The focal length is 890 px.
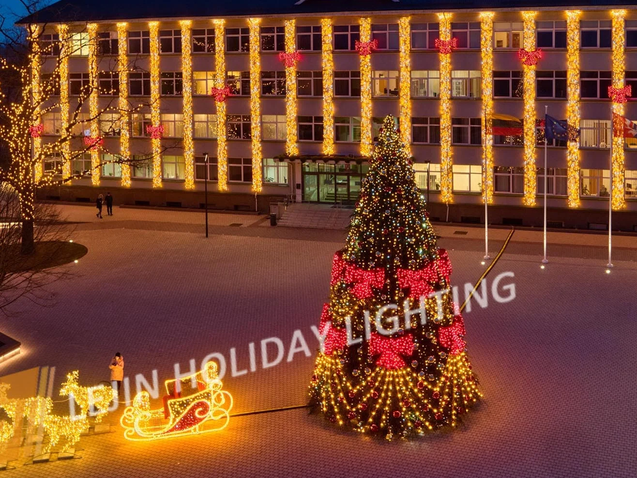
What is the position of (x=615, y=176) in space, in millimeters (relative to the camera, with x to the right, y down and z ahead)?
(13241, -2781, 39351)

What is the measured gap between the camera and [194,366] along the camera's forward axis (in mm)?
21654

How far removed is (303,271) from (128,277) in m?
6.22

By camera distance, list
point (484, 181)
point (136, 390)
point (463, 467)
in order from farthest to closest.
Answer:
point (484, 181), point (136, 390), point (463, 467)

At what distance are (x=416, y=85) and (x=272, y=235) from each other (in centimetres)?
1021

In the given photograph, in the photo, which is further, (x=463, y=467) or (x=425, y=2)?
(x=425, y=2)

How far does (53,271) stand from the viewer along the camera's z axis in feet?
105

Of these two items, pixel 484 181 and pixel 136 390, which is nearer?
pixel 136 390

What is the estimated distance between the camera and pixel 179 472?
16.1m

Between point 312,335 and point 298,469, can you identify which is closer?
point 298,469

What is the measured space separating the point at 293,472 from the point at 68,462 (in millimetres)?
4224

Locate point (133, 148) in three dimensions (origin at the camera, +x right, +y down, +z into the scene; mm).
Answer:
(-9956, -4871, 47706)

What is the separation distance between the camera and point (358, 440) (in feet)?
56.7

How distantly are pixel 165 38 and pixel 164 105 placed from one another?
3.46m

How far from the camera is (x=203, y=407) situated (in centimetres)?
1781

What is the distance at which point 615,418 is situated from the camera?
59.7 ft

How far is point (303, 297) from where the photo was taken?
28.3 metres

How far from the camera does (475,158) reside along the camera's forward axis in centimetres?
4166

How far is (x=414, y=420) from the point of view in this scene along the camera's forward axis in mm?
17453

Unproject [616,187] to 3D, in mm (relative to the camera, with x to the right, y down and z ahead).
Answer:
(13273, -2287, 39392)

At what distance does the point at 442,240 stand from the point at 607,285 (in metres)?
9.22

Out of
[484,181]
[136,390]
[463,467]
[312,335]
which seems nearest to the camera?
[463,467]

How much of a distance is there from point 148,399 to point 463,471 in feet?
20.6
